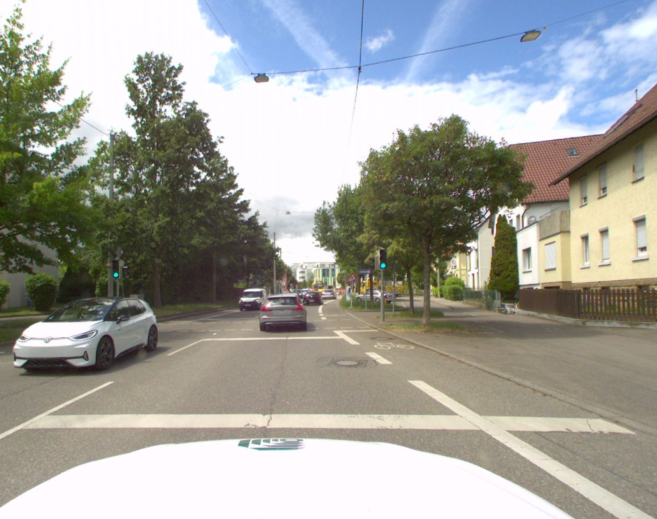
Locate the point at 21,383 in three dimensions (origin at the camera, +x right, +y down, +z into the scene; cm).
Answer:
(-557, 221, 632)

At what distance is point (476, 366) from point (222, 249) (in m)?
34.0

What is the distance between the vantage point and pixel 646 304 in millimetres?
15085

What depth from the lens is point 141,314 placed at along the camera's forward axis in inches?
385

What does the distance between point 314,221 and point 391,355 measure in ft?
72.7

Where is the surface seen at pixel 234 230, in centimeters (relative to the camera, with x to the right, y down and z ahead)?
(-984, -286, 3997)

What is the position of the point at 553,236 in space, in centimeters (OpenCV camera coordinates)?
(1286, -121, 2608)

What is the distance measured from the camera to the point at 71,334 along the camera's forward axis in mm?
7475

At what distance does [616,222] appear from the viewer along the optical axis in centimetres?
2012

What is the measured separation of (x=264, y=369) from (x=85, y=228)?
966 centimetres

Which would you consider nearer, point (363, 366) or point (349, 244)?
point (363, 366)

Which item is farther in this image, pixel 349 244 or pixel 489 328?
pixel 349 244

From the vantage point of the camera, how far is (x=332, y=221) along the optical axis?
1218 inches

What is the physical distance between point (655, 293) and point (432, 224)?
7.43 m

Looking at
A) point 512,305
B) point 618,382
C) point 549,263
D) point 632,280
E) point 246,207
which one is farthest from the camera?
point 246,207

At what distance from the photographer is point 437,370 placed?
25.3ft

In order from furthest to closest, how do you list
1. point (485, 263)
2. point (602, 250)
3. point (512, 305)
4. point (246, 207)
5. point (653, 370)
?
point (485, 263), point (246, 207), point (512, 305), point (602, 250), point (653, 370)

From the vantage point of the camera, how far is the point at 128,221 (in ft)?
71.5

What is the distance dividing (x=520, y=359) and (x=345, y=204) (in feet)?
75.1

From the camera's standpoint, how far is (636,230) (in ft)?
61.1

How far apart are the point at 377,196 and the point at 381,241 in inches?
314

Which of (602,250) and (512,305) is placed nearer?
(602,250)

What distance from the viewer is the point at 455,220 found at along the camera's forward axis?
15.6m
